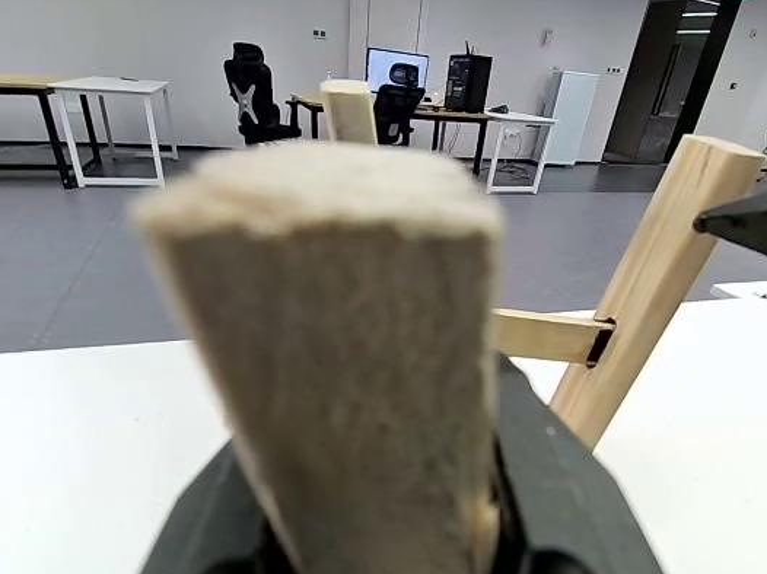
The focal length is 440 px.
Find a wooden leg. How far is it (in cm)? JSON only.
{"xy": [713, 172], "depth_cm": 17.2}
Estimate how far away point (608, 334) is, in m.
0.22
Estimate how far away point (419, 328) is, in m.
0.05
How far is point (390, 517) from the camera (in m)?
0.06
